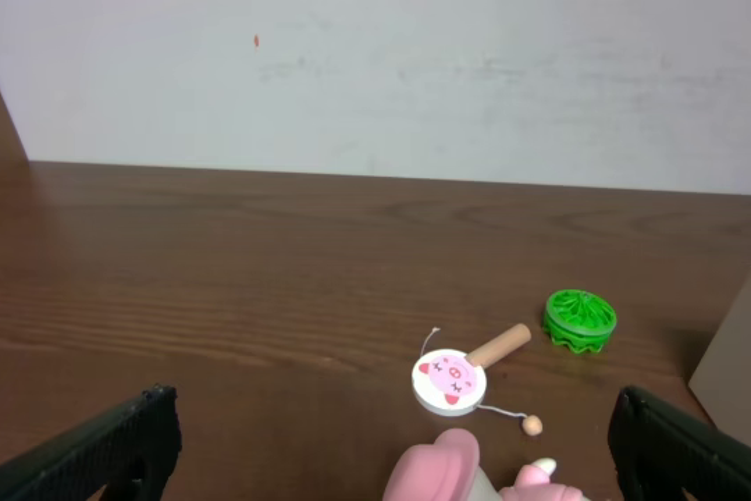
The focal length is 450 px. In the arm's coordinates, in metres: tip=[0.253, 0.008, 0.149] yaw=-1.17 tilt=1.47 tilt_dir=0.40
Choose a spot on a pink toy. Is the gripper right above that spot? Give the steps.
Pink toy: pixel (435, 475)
Spot straight below the gripper: below the image
Error right in the image ≈ 0.024 m
Error up in the image ≈ 0.055 m
Image right, in the arm's axes = (cos(yaw), sin(yaw)) = (cos(-1.17), sin(-1.17)) = (0.390, -0.921)
Image up, in the arm's axes = (-sin(yaw), cos(yaw)) = (0.921, 0.390)
Move = error right * image right + error up * image up = 0.024 * (0.390, -0.921) + 0.055 * (0.921, 0.390) = (0.060, -0.001) m
New position = tip + move = (0.253, 0.008) + (0.060, -0.001) = (0.313, 0.007) m
Distance to move = sqrt(0.060^2 + (-0.001)^2) = 0.060 m
Lined up (within 0.02 m)? 0.060 >= 0.02, so no
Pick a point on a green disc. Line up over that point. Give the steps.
Green disc: pixel (582, 317)
Spot straight below the gripper: below the image
Error right in the image ≈ 0.149 m
Error up in the image ≈ 0.201 m
Image right, in the arm's axes = (cos(yaw), sin(yaw)) = (cos(-1.17), sin(-1.17)) = (0.390, -0.921)
Image up, in the arm's axes = (-sin(yaw), cos(yaw)) = (0.921, 0.390)
Move = error right * image right + error up * image up = 0.149 * (0.390, -0.921) + 0.201 * (0.921, 0.390) = (0.243, -0.059) m
New position = tip + move = (0.253, 0.008) + (0.243, -0.059) = (0.496, -0.051) m
Distance to move = sqrt(0.243^2 + (-0.059)^2) = 0.250 m
Lined up before moving (within 0.02 m)? 0.250 >= 0.02, so no
